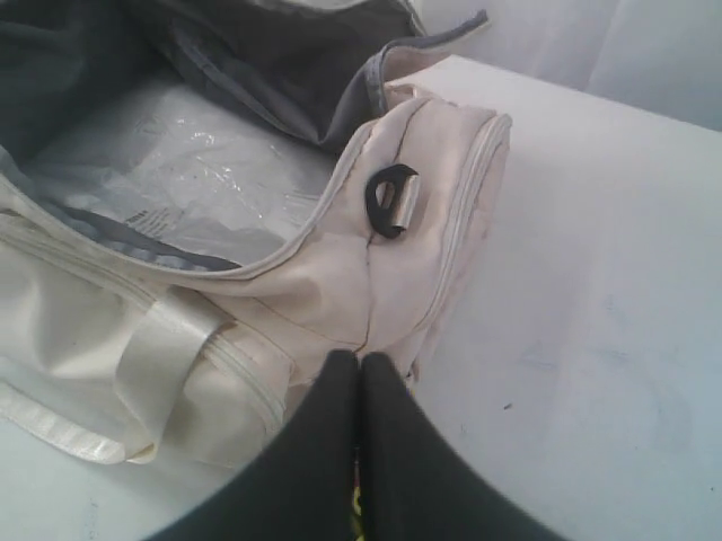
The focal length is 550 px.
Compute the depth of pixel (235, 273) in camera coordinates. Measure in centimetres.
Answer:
Around 27 cm
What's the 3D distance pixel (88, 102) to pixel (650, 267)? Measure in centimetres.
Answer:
Around 50 cm
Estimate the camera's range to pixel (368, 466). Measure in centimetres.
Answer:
Around 9 cm
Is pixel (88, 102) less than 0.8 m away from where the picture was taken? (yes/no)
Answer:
Yes
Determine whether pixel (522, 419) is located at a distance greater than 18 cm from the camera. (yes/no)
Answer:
Yes
